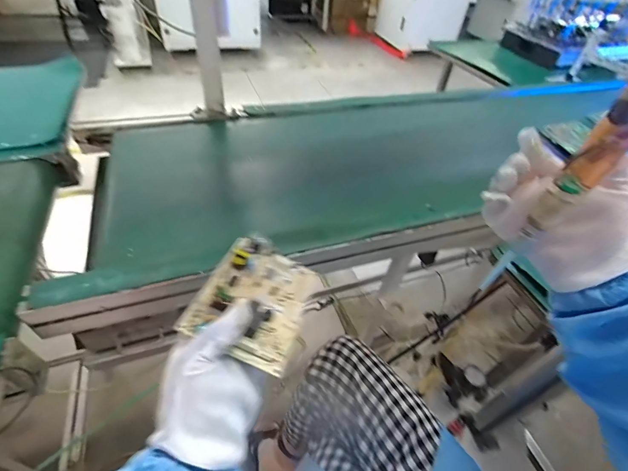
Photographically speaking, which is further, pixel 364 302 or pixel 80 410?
pixel 364 302

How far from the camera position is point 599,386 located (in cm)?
31.7

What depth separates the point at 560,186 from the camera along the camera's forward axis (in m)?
0.249

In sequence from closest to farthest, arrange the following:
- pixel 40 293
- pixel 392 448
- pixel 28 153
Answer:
pixel 40 293 → pixel 392 448 → pixel 28 153

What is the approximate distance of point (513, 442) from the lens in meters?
0.617

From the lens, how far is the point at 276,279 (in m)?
0.371

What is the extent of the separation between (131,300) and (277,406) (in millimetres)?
691

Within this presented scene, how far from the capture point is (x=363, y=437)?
48.7cm

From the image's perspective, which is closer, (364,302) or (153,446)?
(153,446)

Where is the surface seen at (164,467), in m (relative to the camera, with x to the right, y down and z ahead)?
(-0.100, 0.155, 0.221)

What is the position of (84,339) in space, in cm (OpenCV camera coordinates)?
(-32.2, 14.6, 46.6)

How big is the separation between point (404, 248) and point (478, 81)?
111.5 cm

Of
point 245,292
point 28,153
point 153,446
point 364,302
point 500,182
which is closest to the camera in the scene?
point 153,446

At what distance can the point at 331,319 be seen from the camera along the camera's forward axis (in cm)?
123.8

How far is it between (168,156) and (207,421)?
0.543 metres

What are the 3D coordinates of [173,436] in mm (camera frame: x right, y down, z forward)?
(-97, 138, 228)

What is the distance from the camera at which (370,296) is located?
4.162 ft

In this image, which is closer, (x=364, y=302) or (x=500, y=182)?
(x=500, y=182)

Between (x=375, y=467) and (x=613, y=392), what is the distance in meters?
0.312

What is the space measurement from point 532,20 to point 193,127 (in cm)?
157.7

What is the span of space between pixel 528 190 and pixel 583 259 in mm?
78

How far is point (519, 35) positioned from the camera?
1.335 metres

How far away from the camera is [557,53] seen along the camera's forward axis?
1.294 m
